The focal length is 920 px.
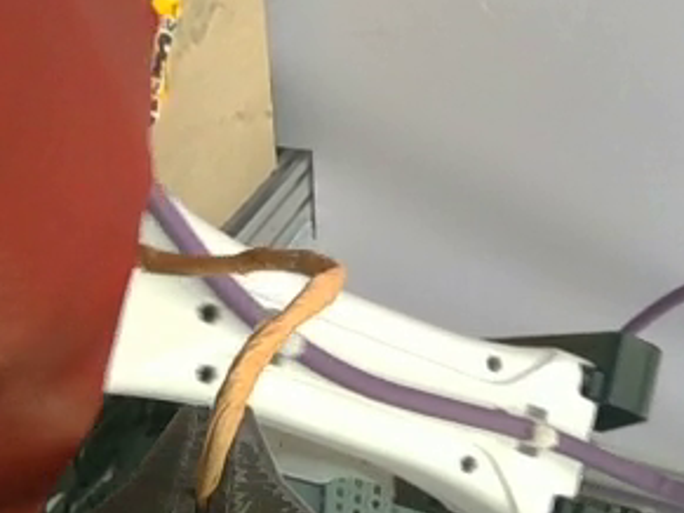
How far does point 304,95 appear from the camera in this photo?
0.852m

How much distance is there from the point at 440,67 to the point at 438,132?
0.208 ft

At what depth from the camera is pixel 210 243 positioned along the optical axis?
0.278 metres

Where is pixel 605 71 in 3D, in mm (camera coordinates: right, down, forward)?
(205, -144, 736)

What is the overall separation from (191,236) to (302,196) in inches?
24.73

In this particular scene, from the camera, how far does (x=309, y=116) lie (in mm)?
865

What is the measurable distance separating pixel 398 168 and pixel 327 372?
59.4 cm

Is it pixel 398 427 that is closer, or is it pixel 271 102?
pixel 398 427

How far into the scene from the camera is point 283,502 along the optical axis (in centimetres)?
9.9

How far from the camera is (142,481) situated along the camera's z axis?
105 millimetres

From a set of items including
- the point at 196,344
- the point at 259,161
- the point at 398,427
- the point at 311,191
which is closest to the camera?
the point at 196,344

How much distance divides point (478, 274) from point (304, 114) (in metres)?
0.227

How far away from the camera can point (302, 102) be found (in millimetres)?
858

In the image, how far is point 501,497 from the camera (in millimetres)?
306

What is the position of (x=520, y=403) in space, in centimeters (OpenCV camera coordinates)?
(6.0, 5.0, 31.4)

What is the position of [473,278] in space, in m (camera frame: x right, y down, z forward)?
(0.126, 0.022, 0.901)

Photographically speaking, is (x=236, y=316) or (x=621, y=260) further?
(x=621, y=260)

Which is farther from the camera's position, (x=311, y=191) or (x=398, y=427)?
(x=311, y=191)

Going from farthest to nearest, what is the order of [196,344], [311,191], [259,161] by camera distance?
[311,191]
[259,161]
[196,344]

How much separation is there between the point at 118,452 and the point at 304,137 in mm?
370

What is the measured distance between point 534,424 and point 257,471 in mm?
216

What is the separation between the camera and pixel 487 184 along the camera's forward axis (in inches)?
32.89

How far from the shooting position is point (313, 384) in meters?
0.284
